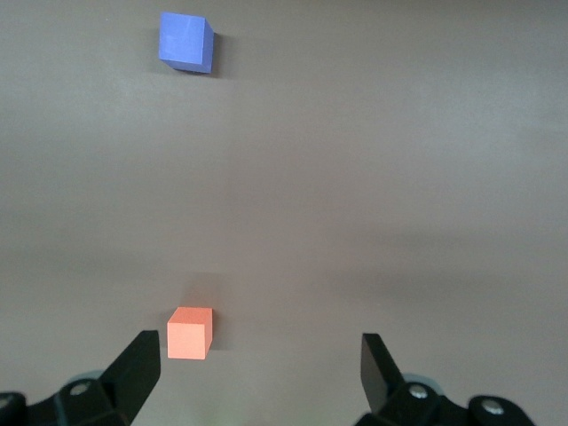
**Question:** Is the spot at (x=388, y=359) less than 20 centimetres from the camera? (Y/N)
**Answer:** Y

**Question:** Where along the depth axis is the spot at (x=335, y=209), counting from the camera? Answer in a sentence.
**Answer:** By my estimate, the spot at (x=335, y=209) is 57.4 centimetres from the camera.

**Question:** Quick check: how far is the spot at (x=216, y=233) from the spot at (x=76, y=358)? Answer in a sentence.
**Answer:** From the spot at (x=216, y=233) to the spot at (x=76, y=358) it is 35.5 centimetres.

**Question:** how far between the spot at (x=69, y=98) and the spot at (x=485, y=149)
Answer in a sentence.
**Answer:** The spot at (x=485, y=149) lies at a distance from the spot at (x=69, y=98) of about 67.1 centimetres.

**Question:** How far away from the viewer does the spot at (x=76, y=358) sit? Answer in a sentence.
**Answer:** From where the picture was taken, the spot at (x=76, y=358) is about 62.1 centimetres away.

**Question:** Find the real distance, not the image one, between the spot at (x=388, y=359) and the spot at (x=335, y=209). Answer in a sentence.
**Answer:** The distance of the spot at (x=388, y=359) from the spot at (x=335, y=209) is about 45.6 centimetres.

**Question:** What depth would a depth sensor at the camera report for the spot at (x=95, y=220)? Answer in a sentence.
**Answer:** The spot at (x=95, y=220) has a depth from the camera of 57.2 centimetres.

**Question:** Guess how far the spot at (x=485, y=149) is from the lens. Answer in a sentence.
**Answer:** In camera coordinates, the spot at (x=485, y=149) has a depth of 55.8 centimetres.

